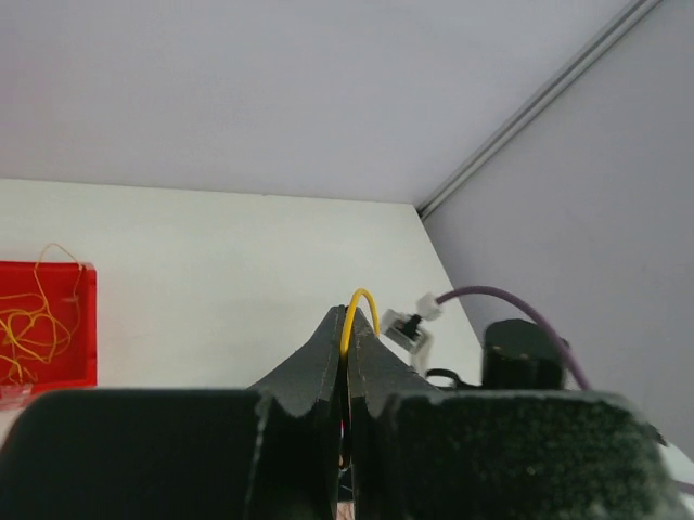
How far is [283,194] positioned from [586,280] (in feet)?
1.963

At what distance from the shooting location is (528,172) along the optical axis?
87.0 centimetres

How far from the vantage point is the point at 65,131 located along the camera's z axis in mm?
550

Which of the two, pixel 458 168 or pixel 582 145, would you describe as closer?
pixel 582 145

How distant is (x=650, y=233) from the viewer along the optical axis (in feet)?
2.316

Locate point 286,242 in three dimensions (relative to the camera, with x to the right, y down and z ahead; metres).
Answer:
(-0.116, -0.045, 0.782)

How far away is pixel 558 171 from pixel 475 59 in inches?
11.25

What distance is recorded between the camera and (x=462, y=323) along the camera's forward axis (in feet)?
3.027

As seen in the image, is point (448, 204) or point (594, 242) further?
point (448, 204)

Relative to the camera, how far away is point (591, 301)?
2.579 ft

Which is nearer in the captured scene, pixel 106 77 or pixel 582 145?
pixel 106 77

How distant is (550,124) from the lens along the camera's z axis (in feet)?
2.718

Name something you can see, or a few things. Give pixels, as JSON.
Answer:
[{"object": "single cable", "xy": [361, 291]}]

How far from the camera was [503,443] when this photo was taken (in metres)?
0.031

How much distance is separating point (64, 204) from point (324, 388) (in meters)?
0.671

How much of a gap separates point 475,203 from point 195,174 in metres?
0.608

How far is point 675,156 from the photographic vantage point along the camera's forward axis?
674mm

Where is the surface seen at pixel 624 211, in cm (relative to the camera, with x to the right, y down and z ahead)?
(47.9, -9.6, 73.5)
